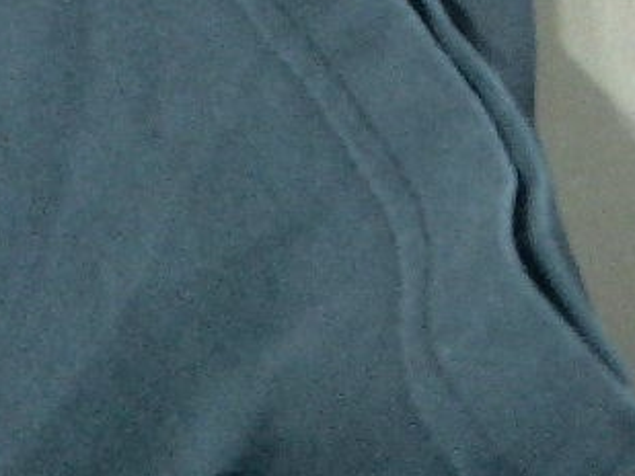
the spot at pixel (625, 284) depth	5.8 inches
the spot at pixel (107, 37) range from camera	7.1 inches
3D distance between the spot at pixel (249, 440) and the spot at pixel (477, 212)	2.1 inches
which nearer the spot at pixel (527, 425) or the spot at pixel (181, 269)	The spot at pixel (527, 425)
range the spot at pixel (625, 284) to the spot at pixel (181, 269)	3.0 inches
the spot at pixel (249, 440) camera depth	6.3 inches
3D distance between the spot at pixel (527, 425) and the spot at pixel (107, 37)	4.1 inches
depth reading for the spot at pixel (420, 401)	5.9 inches
